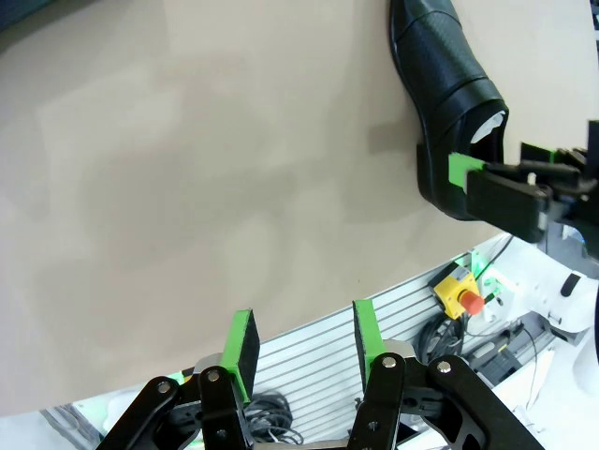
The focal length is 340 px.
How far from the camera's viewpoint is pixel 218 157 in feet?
0.959

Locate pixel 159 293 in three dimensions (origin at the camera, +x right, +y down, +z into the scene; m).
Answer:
(-0.142, 0.064, 0.320)

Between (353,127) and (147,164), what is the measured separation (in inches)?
7.74

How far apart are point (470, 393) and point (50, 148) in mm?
332

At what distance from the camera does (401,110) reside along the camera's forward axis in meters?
0.330

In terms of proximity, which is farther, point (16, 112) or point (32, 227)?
point (32, 227)

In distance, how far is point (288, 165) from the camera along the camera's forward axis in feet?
1.034

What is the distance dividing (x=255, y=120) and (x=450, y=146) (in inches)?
7.05

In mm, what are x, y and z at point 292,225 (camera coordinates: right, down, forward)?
(-8, -5, 340)

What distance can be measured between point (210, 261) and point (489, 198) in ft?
0.827

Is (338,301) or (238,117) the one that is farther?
(338,301)

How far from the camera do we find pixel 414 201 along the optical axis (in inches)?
14.86

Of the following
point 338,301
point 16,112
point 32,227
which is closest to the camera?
point 16,112

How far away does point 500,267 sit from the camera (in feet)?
2.048

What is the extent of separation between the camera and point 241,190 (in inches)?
12.22

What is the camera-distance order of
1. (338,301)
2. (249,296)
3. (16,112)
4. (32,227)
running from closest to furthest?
1. (16,112)
2. (32,227)
3. (249,296)
4. (338,301)

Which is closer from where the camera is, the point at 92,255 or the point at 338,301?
the point at 92,255

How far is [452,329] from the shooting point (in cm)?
67.7

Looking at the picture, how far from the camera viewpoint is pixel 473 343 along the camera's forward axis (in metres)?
0.754

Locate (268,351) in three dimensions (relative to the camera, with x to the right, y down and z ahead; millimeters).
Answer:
(-56, 210, 568)

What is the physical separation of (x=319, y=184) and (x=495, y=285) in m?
0.525

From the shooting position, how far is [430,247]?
41.2cm

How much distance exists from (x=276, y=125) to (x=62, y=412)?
64.1cm
